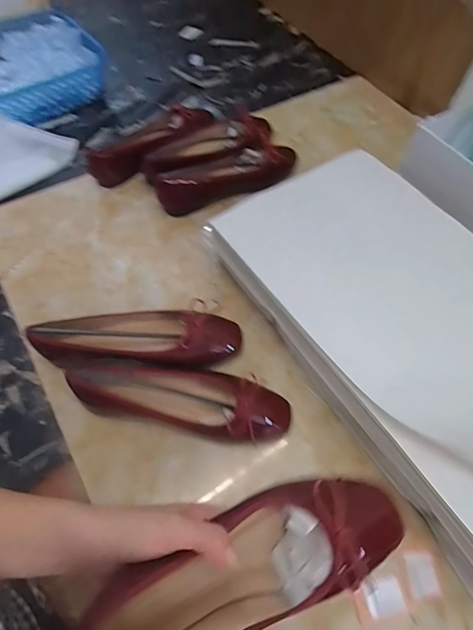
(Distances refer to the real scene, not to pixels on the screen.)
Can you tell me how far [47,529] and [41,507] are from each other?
0.02 m

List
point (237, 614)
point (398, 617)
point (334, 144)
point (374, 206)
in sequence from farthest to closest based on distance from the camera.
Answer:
1. point (334, 144)
2. point (374, 206)
3. point (398, 617)
4. point (237, 614)

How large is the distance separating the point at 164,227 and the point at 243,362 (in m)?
0.26

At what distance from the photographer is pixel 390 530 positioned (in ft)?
0.92

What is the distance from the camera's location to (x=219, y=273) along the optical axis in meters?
0.52

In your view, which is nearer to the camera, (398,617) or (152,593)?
(152,593)

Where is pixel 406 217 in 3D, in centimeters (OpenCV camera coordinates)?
(21.3, -12.3, 46.0)

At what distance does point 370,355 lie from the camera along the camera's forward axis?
0.49 metres

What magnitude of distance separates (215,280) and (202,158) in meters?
0.21

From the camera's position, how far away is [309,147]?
66.9cm

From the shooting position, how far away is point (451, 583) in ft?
1.19

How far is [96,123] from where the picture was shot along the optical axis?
2.467ft

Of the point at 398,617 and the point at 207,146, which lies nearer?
the point at 398,617

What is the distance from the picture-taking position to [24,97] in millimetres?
667

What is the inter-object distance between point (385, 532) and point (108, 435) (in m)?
0.30

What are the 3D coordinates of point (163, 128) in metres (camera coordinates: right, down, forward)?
(-0.125, -0.319, 0.625)

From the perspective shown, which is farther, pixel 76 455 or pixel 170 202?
pixel 170 202

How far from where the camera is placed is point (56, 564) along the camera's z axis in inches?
10.73

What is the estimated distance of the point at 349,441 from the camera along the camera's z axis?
419 mm

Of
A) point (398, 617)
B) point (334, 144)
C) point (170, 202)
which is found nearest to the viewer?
point (398, 617)

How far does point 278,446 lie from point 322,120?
597 mm

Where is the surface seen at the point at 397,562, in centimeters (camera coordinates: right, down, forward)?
(16.2, 24.8, 36.8)

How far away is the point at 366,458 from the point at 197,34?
991 millimetres
